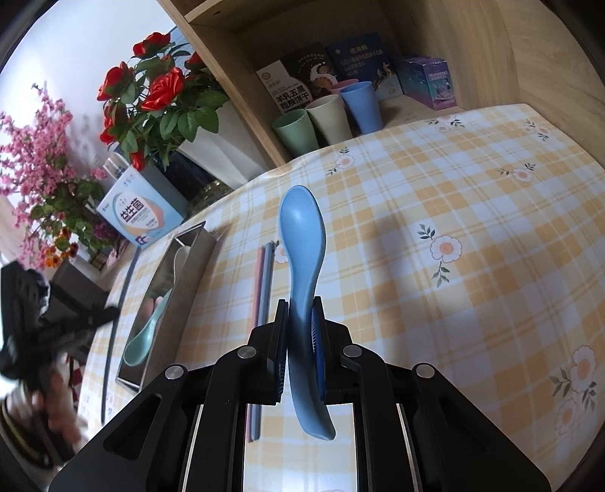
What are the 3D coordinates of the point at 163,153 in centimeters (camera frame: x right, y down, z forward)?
(-27.0, -19.5, 38.0)

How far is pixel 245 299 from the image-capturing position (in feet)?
0.856

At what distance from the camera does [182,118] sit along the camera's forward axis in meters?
0.280

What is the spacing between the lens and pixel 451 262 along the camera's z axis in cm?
16.7

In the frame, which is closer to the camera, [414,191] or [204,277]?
[414,191]

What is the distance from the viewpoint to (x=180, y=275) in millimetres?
293

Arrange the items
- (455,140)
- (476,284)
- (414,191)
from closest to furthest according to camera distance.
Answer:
(476,284)
(414,191)
(455,140)

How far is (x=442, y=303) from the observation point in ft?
0.498

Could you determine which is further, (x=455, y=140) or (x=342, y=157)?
(x=342, y=157)

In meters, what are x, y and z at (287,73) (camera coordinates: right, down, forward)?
(-0.026, -0.413, 0.427)

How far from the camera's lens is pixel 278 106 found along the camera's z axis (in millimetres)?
492

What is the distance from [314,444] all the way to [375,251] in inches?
7.04

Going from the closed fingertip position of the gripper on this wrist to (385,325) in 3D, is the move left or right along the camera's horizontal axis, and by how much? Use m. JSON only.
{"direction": "right", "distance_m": 0.067}

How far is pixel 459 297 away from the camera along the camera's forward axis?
147mm

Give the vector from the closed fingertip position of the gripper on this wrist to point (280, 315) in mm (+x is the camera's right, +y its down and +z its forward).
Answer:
(-9, -8, -26)

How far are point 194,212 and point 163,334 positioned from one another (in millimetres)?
439

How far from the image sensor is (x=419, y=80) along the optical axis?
1.191ft

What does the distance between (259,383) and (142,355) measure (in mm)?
301

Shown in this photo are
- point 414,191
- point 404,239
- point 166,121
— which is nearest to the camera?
point 404,239

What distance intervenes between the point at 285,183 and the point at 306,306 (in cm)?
29.9

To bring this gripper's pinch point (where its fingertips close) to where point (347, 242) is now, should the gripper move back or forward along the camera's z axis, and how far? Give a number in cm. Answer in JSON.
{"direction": "forward", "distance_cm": 11.3}

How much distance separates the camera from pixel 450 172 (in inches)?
9.02

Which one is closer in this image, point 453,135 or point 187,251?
point 453,135

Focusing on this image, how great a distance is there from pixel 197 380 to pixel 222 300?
0.221 meters

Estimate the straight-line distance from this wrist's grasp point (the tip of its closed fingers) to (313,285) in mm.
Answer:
24

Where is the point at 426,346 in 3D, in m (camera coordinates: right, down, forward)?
(0.092, 0.068, 0.140)

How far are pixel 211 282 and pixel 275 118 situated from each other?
35.3 cm
